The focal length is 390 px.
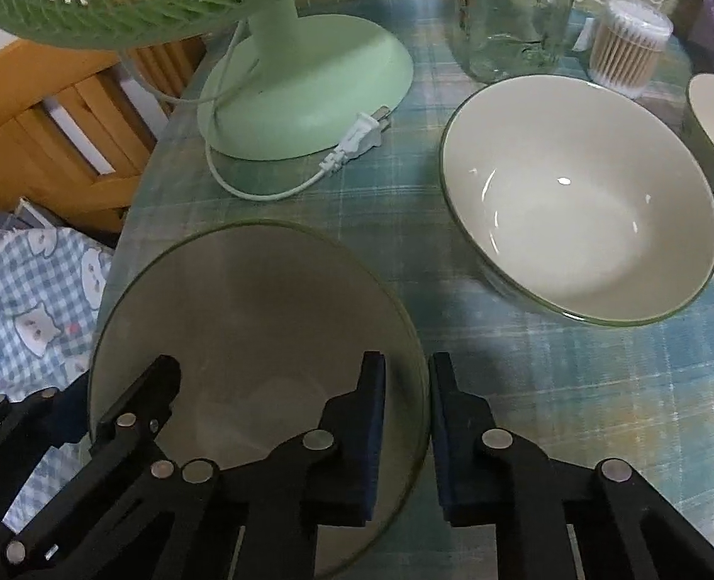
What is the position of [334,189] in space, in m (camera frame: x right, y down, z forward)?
(-0.014, -0.060, 0.226)

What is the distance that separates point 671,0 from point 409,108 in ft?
1.124

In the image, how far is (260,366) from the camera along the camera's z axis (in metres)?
0.167

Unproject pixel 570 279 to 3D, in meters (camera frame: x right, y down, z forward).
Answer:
(0.107, -0.004, 0.175)

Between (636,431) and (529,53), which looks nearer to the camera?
(636,431)

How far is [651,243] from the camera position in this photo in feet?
0.486

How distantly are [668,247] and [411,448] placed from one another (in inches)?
5.68

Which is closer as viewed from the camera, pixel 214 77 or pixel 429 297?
pixel 429 297

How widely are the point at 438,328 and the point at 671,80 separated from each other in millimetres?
331

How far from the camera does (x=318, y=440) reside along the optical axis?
8.0cm

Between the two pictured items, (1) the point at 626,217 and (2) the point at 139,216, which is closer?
(1) the point at 626,217

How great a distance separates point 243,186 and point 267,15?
11.7 cm

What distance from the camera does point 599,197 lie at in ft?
0.552

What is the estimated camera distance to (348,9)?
302mm

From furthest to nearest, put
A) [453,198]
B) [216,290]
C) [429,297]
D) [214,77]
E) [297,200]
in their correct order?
[214,77], [297,200], [429,297], [216,290], [453,198]

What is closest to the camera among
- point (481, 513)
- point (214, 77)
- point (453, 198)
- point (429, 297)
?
point (481, 513)

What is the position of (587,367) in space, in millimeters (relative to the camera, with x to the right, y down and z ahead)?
(112, 40, 164)

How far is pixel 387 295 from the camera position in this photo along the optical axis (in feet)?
0.397

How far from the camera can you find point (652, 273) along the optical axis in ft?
0.456

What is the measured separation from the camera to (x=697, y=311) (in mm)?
160

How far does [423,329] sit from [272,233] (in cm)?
8.8

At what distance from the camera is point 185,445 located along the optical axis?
0.149 metres

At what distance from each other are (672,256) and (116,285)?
31.5 centimetres
